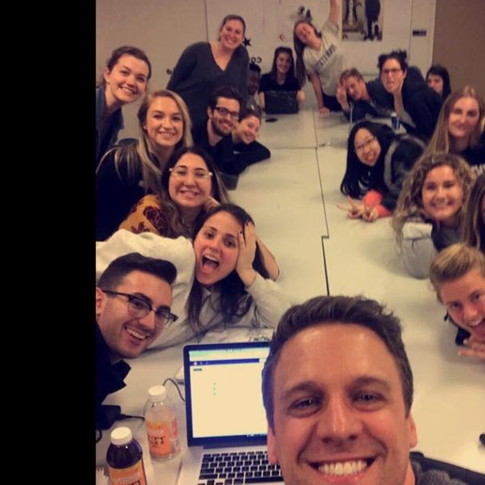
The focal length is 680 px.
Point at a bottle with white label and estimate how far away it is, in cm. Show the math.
Location: (160, 425)
Edges: (155, 385), (165, 459)
Apparent size = √((165 - 155)² + (459 - 385)²) = 75 px
Physical size ≈ 15.2 cm
Distance from the camera = focal length × physical size / apparent size = 680 × 15.2 / 75 = 137.8 cm
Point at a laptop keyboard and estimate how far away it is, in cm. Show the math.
Location: (237, 469)
Edges: (200, 470), (279, 467)
Apparent size = √((279 - 200)² + (470 - 467)²) = 79 px
Physical size ≈ 16.0 cm
Distance from the camera = focal length × physical size / apparent size = 680 × 16.0 / 79 = 137.7 cm
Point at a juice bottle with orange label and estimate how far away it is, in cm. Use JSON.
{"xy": [127, 470], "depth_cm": 128.7}
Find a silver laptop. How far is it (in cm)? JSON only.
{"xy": [223, 437], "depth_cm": 140.9}
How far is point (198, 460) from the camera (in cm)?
140.5
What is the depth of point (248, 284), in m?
1.513
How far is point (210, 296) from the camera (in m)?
1.533
